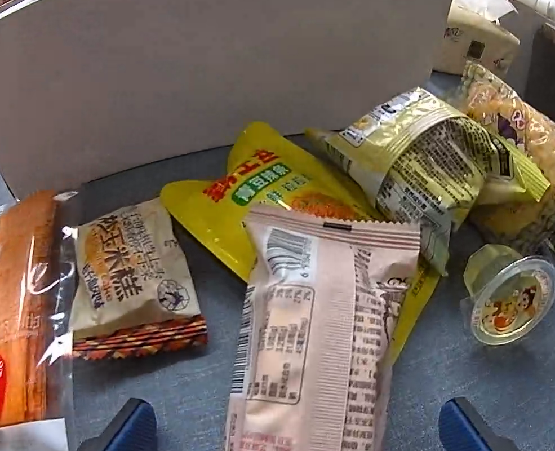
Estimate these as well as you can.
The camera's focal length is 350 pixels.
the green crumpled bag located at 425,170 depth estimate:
13.4 cm
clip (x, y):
not visible
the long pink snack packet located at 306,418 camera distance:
8.1 cm
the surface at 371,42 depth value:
18.5 cm
